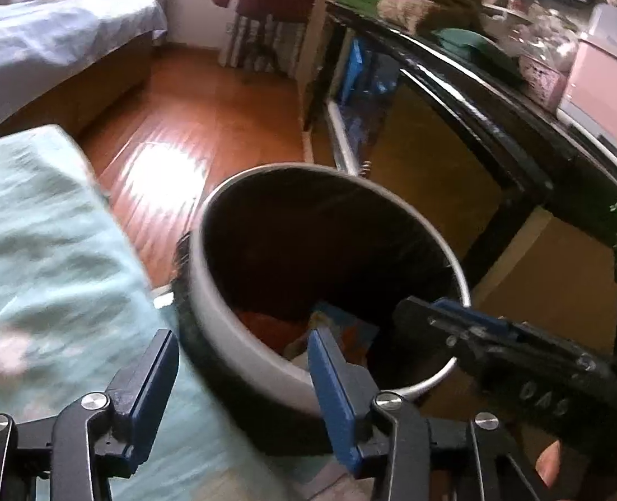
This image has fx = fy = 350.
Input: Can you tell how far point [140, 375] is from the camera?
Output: 81 mm
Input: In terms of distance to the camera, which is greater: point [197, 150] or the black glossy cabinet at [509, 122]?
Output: Point [197, 150]
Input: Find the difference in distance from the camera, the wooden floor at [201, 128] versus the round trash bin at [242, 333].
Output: 1198 mm
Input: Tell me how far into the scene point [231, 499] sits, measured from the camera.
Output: 127 mm
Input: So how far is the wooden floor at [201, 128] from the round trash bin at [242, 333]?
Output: 1386 mm
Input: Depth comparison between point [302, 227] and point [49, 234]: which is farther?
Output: Point [302, 227]
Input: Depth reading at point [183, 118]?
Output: 1379 mm
